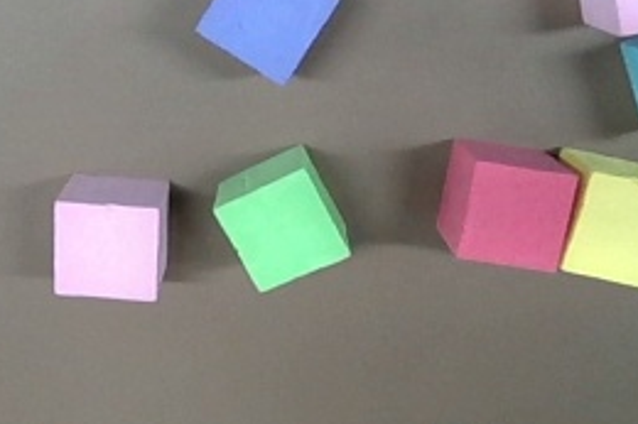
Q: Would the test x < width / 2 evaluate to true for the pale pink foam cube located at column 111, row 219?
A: Yes
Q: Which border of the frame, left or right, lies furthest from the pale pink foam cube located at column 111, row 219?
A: Right
